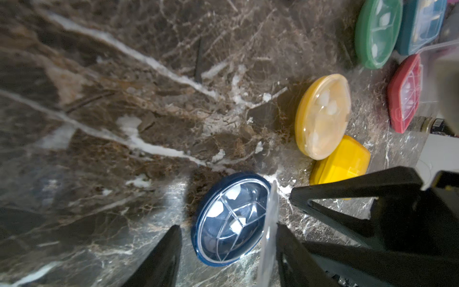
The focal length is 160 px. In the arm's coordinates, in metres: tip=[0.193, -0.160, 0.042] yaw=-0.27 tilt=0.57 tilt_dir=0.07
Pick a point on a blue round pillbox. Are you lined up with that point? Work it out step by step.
Blue round pillbox: pixel (231, 218)
Where the gripper would land: (212, 213)
Error right in the image ≈ 0.021 m
Error up in the image ≈ -0.018 m
Image right, in the arm's axes = (cos(yaw), sin(yaw)) = (cos(-0.27), sin(-0.27)) = (0.964, -0.267)
Image up, in the arm's axes = (-sin(yaw), cos(yaw)) = (0.267, 0.964)
Move = error right × image right + error up × image up = 0.021 × (0.964, -0.267) + (-0.018) × (0.267, 0.964) = (0.015, -0.023) m
New position = tip + move = (0.193, -0.160) + (0.015, -0.023) = (0.208, -0.183) m
Distance to move = √(0.015² + (-0.023)²) = 0.027 m
Lined up (within 0.02 m)? 0.027 ≥ 0.02, so no
